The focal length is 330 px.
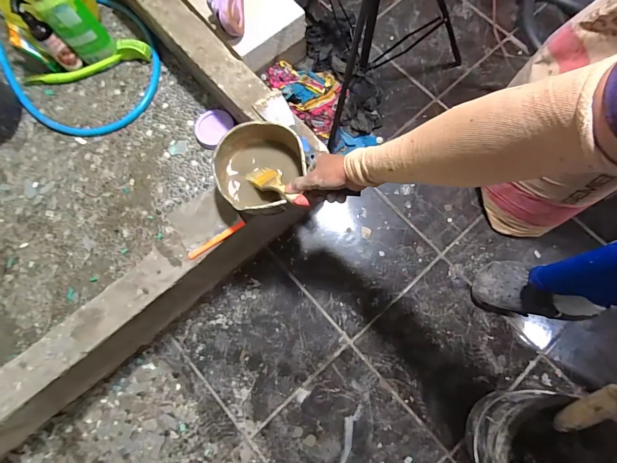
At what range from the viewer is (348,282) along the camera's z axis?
812mm

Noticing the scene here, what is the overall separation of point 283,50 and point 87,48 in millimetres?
490

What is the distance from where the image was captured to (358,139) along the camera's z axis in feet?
2.855

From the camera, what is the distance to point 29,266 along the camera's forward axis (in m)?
0.757

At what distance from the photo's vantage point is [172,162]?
31.91 inches

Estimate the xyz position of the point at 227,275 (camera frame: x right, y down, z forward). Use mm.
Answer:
(-198, 106, 814)

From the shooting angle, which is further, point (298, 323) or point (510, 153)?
point (298, 323)

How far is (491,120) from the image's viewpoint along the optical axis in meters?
0.302

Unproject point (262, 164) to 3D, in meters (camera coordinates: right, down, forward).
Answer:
(-0.089, -0.129, 0.646)

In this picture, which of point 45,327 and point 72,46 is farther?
point 72,46

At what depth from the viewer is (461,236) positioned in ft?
2.694

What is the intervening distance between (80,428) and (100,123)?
0.717m

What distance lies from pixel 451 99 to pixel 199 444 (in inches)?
41.28

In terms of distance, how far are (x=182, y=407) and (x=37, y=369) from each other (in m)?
0.293

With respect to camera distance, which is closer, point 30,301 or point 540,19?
point 30,301

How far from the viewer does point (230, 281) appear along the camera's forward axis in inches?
31.94

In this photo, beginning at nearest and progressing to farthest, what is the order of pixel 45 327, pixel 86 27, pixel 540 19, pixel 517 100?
pixel 517 100 < pixel 45 327 < pixel 86 27 < pixel 540 19

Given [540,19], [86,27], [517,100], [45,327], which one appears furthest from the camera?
[540,19]

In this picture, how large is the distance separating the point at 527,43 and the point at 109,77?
1.148 m

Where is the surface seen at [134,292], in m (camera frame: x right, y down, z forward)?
(-0.318, 0.111, 0.610)

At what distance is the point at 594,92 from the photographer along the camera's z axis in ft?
0.768

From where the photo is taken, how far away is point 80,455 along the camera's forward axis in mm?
728

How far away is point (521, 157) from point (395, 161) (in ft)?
0.479
